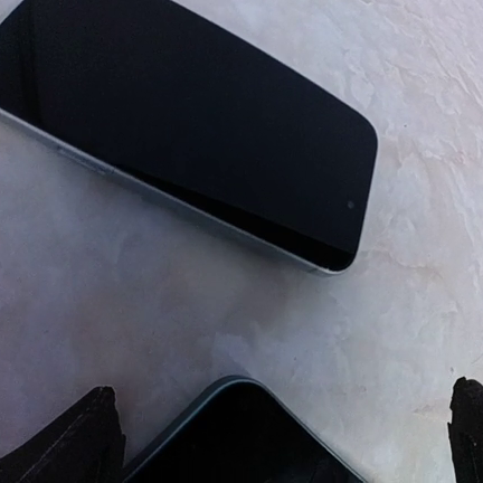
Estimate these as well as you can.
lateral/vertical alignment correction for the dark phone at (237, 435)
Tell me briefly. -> The move is 1.4 cm to the left and 2.1 cm down.
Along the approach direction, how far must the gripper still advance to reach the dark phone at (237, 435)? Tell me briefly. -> Roughly 0.5 cm.
